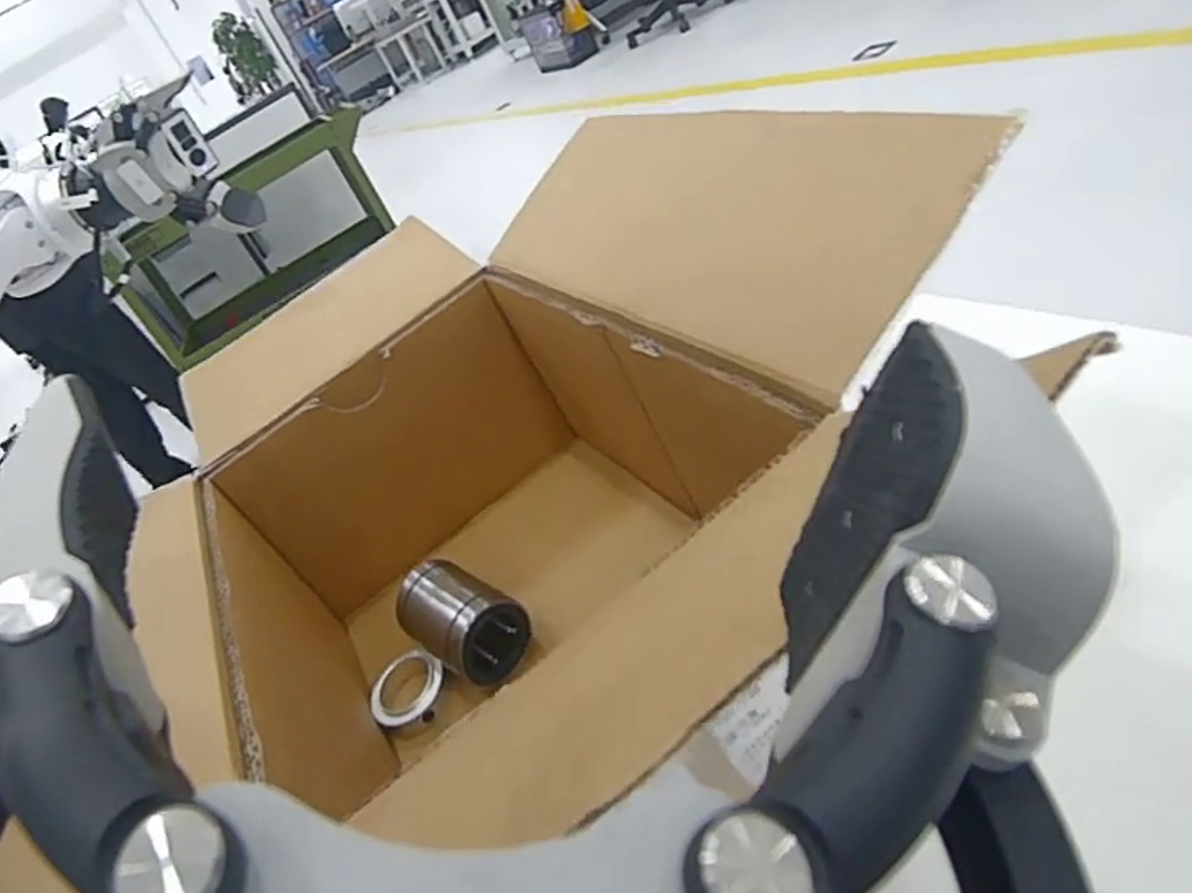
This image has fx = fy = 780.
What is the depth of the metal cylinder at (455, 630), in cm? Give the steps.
True size ≈ 4.8 cm
Edges: (438, 657), (486, 585)
Size in pixels = √((486 - 438)² + (657 - 585)²) = 87 px
Depth = focal length × true size / size in pixels = 780 × 4.8 / 87 = 43.0 cm
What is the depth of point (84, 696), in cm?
7.1
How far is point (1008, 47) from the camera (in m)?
2.101
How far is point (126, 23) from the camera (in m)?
5.830
